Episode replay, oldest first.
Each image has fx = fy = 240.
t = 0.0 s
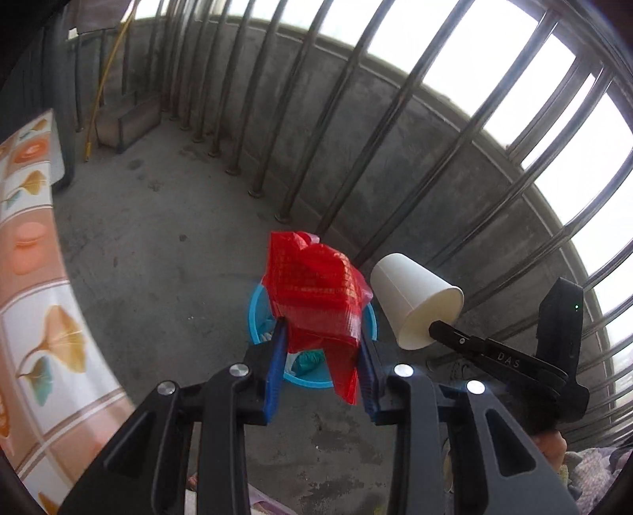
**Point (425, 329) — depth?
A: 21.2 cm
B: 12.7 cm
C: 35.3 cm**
A

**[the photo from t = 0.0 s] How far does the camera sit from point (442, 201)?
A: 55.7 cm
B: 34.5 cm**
A

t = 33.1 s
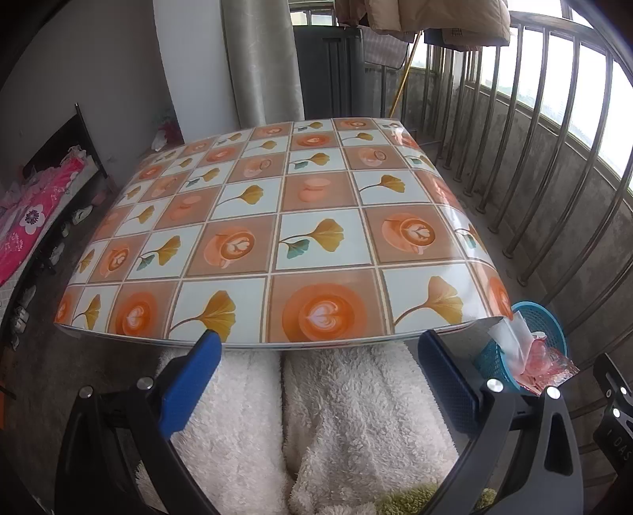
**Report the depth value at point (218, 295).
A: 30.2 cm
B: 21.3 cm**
B

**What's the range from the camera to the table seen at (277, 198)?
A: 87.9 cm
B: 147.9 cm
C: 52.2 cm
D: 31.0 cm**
D

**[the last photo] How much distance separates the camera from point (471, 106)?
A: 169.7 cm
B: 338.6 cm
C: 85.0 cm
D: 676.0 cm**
C

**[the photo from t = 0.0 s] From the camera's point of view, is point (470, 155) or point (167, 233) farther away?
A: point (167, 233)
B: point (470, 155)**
A

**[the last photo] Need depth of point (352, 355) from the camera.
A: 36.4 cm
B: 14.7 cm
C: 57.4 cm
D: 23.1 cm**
D

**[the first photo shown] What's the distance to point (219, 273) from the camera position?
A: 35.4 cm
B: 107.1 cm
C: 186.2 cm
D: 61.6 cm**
D

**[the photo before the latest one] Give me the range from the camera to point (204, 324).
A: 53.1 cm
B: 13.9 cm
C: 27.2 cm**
A

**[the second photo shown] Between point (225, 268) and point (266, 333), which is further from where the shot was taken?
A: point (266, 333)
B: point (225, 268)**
B

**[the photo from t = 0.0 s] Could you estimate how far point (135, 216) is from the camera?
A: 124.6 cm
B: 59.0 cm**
B

